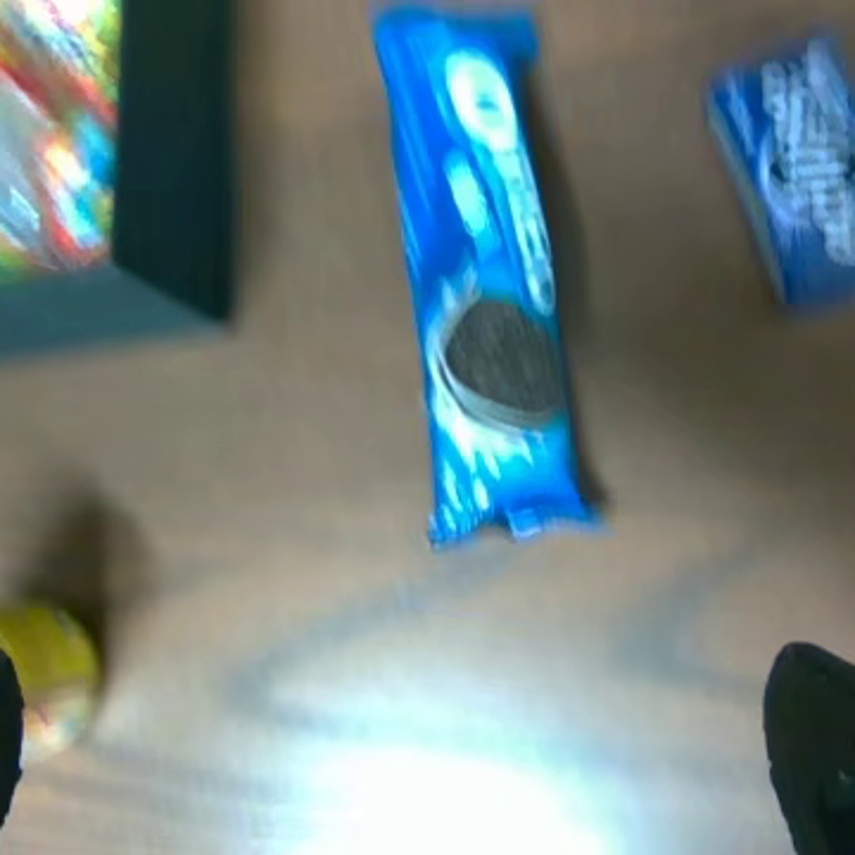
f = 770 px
(1) Horizontally speaking, is the blue packet @ 454,58 right of the tool tip? Return a boolean.
Solution: true
(2) In the approach direction, what's the distance between the fingertips and the blue packet @ 454,58?
Solution: 8.1 inches from the fingertips.
(3) in my own camera frame should I move up or down so I'm pointing straight at the blue packet @ 454,58
Solution: Move up in the image.
